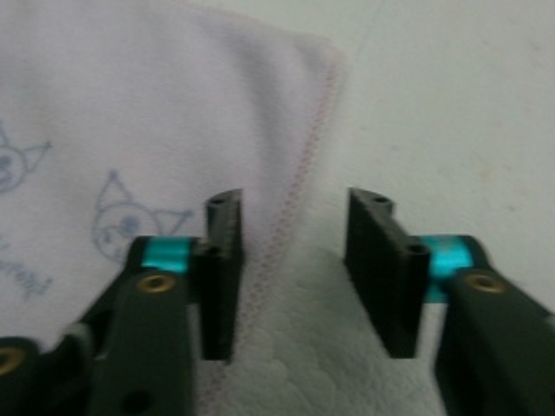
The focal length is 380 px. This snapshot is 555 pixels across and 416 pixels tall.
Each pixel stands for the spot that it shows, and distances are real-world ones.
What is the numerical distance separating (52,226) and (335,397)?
3.78 inches

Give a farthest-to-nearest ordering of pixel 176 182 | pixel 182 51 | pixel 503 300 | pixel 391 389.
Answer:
1. pixel 182 51
2. pixel 176 182
3. pixel 391 389
4. pixel 503 300

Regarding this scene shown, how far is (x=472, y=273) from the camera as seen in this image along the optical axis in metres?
0.07

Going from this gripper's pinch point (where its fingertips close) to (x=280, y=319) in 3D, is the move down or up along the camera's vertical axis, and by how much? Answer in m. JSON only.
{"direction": "down", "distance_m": 0.024}

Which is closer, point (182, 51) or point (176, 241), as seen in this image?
point (176, 241)

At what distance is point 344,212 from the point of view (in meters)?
0.12

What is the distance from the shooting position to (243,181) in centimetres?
12.2

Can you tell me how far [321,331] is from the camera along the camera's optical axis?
0.10 m

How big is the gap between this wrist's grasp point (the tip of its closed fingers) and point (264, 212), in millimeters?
9

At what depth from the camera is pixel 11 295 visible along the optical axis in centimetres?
10.3

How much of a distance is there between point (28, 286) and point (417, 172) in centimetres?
12.4

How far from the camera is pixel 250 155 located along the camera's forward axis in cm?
12.6

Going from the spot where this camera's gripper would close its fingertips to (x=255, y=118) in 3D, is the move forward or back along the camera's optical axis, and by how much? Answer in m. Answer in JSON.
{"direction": "forward", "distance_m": 0.020}

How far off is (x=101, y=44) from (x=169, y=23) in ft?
0.10

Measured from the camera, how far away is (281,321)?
10.3 cm

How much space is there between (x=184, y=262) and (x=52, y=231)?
6.3 cm

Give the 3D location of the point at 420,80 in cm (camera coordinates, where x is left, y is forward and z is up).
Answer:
(-5.3, 14.3, 4.7)

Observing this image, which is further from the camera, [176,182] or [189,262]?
[176,182]

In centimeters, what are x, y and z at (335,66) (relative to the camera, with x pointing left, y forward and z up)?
(-2.2, 14.5, 5.4)

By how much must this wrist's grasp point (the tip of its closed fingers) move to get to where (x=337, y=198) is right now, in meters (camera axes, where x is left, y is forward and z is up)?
(-0.016, 0.007, 0.009)

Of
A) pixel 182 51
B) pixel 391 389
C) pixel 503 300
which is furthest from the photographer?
pixel 182 51

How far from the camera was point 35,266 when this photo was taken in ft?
0.35

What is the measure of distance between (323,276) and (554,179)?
0.270 feet

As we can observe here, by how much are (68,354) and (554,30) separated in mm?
198

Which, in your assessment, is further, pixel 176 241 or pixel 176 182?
pixel 176 182

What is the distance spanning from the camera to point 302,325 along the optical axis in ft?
0.34

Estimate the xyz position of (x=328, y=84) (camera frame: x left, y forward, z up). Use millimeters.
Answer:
(-19, 141, 46)
